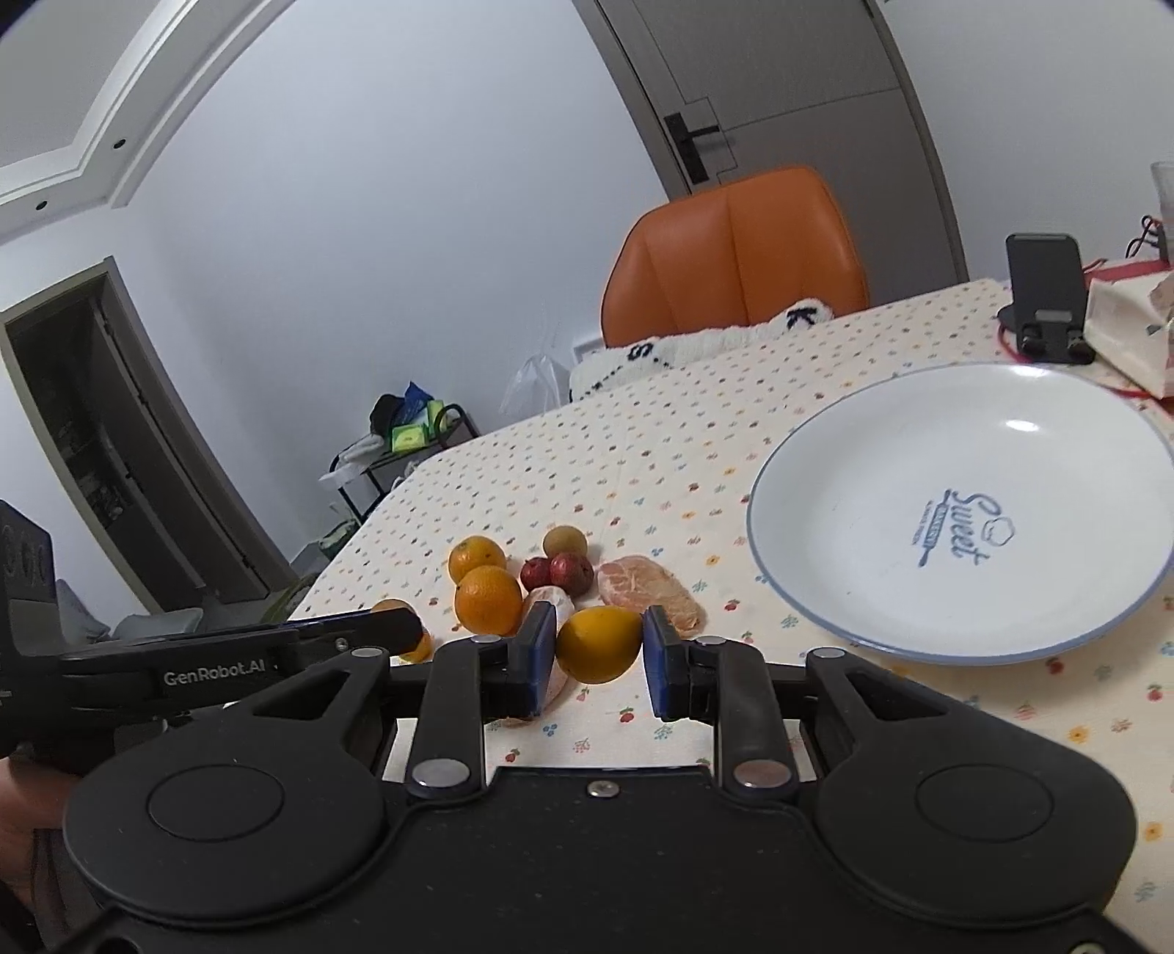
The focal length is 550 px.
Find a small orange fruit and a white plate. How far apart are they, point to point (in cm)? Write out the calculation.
Small orange fruit: at (486, 604), depth ≈ 28.8 cm
White plate: at (972, 514), depth ≈ 21.6 cm
Gap across the image ≈ 24.2 cm
Depth gap = 28.8 - 21.6 = 7.2 cm
Distance = √(gap across the image² + depth gap²) = √(24.2² + 7.2²) = 25.2 cm
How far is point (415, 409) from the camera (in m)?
1.981
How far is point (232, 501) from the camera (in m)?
2.336
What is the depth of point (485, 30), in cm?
128.7
